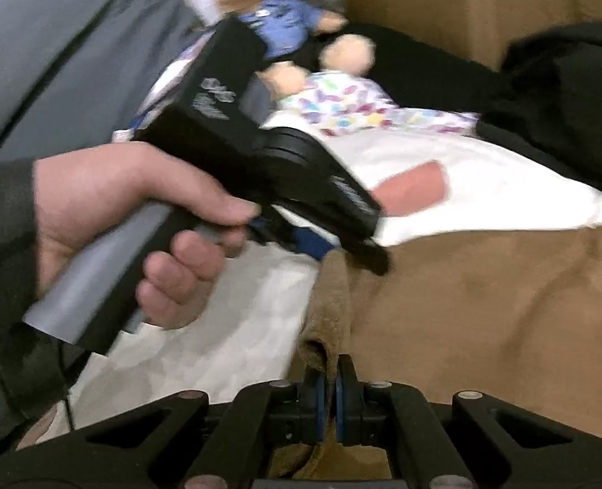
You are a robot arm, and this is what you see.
The image puts the point at 518,404 at a depth of 18.8 cm.
When the point at 484,437 and the point at 256,187 are compared by camera distance, the farther is the point at 256,187.
The brown t-shirt located at 532,313 has a depth from the camera of 22.7 cm.
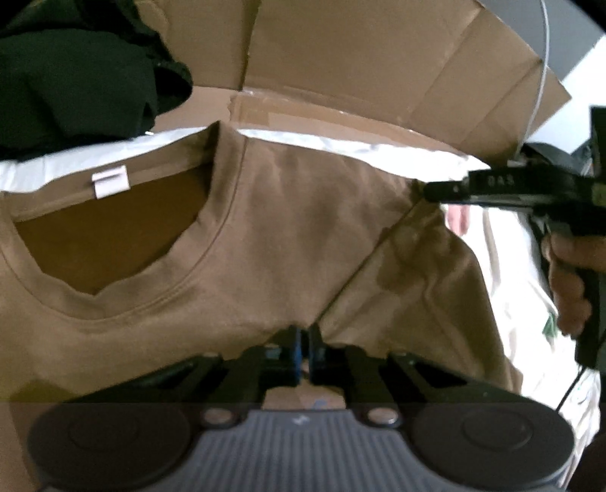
The image puts the brown T-shirt located at 288,235 at a depth of 18.4 cm.
When the small white tag located at 111,182 and the point at 522,361 are compared by camera distance, the farther is the point at 522,361.
The point at 327,97 has a depth from the camera of 29.4 cm.
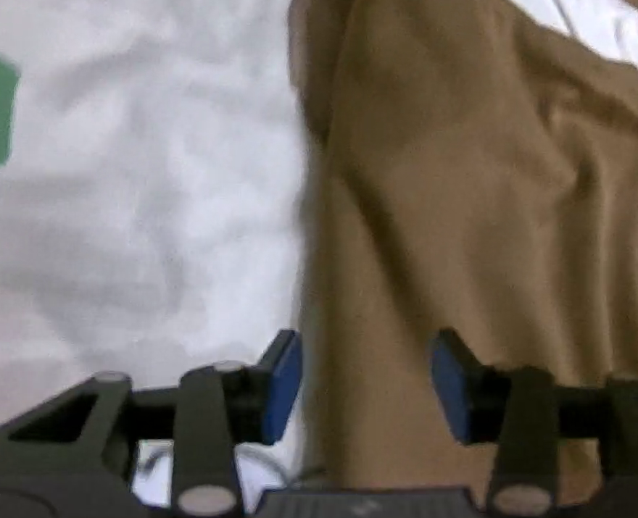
The image puts the point at 604,190 at a depth of 26.2 cm.
When the brown garment located at 486,169 and the point at 246,400 are compared by camera distance, the farther is the brown garment located at 486,169.
The point at 49,191 has a depth from the camera of 19.1 cm.
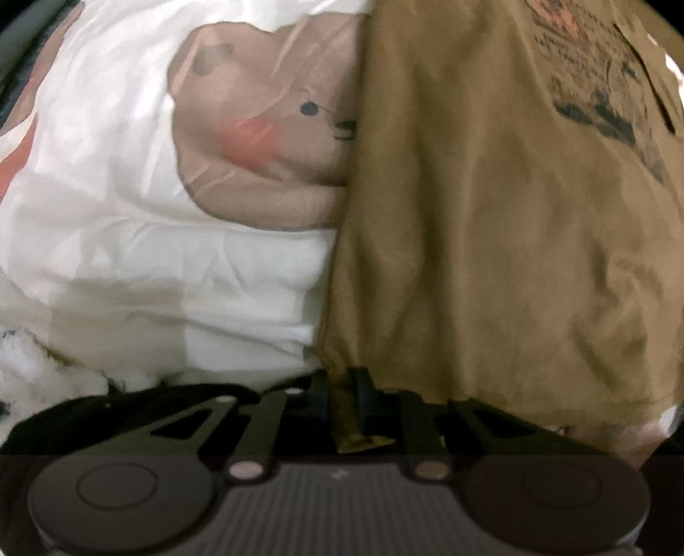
The image puts the white bed sheet located at 128,214 at a depth of 14.7 cm.
When the point at 535,500 and the brown T-shirt located at 492,235 are compared by camera distance, the farther is the brown T-shirt located at 492,235.
The point at 164,341 has a depth from the camera of 15.0 cm.
